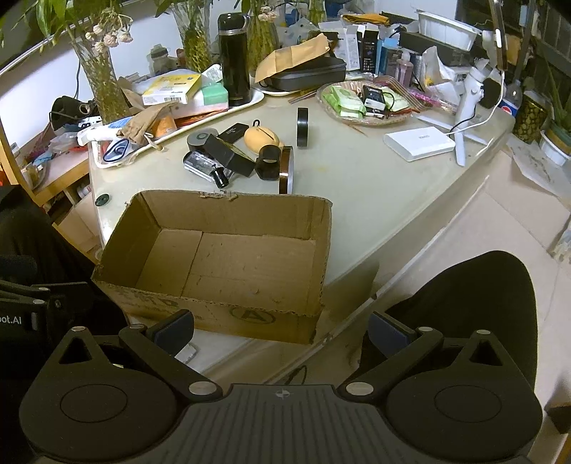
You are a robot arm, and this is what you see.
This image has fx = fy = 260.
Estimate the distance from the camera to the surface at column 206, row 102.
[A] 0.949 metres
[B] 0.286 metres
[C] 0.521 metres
[C] 0.521 metres
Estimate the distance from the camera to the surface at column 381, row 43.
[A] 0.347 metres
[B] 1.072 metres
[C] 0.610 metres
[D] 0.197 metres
[C] 0.610 metres
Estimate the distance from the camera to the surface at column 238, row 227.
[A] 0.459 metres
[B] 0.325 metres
[B] 0.325 metres
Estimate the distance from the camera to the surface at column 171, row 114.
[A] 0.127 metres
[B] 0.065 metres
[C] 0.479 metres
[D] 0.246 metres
[C] 0.479 metres
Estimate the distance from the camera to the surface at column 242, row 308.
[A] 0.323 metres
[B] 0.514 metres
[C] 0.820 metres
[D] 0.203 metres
[D] 0.203 metres
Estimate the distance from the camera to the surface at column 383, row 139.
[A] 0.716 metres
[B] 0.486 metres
[B] 0.486 metres
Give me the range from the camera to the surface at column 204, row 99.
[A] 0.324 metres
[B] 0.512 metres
[B] 0.512 metres
